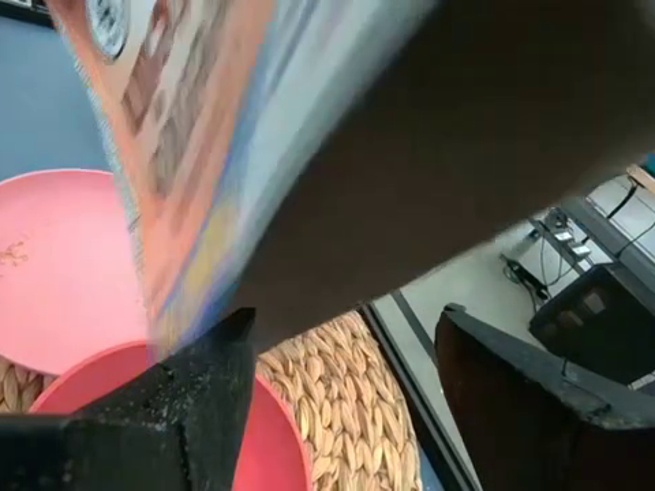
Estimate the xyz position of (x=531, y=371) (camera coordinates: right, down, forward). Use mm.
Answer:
(32, 20, 71)

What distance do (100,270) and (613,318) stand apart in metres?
2.16

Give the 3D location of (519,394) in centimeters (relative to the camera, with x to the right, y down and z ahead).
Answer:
(3.0, 2.4, 7.1)

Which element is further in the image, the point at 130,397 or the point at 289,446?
the point at 289,446

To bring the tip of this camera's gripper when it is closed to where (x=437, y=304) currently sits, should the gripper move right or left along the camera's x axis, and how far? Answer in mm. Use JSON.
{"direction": "right", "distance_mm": 492}

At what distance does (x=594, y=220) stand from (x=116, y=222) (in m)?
2.46

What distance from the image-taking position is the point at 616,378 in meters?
1.93

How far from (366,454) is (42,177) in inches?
13.15

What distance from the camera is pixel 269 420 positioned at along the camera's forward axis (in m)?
0.25

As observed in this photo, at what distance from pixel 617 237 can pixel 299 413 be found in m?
2.29

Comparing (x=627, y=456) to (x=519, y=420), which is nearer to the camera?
(x=627, y=456)

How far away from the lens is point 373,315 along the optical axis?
0.46 m

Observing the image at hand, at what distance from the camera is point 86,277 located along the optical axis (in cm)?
32.4

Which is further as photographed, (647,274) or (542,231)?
(542,231)

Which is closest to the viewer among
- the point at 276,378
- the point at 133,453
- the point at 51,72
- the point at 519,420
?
the point at 133,453

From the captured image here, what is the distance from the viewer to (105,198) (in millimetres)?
370

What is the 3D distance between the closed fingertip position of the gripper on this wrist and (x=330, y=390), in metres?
0.28

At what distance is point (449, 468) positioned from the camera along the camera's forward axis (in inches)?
14.59

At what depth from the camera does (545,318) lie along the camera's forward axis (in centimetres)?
218.9

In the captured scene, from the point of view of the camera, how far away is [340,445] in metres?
0.33

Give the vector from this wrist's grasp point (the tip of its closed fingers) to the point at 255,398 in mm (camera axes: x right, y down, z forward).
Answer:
(-46, 71, 145)

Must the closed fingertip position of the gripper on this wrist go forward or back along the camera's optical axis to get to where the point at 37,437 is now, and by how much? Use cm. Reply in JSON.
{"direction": "back", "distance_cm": 7.7}

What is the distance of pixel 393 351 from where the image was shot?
43.9 centimetres

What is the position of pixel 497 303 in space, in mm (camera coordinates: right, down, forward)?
(860, 296, 2282)

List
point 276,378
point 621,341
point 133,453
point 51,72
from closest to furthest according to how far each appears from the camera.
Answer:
1. point 133,453
2. point 276,378
3. point 51,72
4. point 621,341

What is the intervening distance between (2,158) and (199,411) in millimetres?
437

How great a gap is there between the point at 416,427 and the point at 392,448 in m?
0.05
